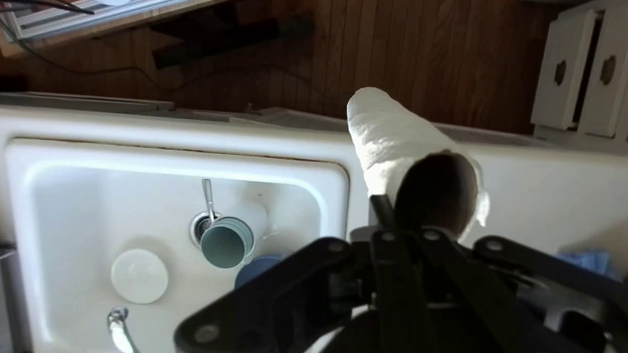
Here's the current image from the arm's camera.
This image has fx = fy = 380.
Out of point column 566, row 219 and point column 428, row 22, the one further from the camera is point column 428, row 22.
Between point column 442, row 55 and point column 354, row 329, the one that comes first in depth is point column 354, row 329.
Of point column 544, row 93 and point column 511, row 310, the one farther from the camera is point column 544, row 93.
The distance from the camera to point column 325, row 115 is 5.1 ft.
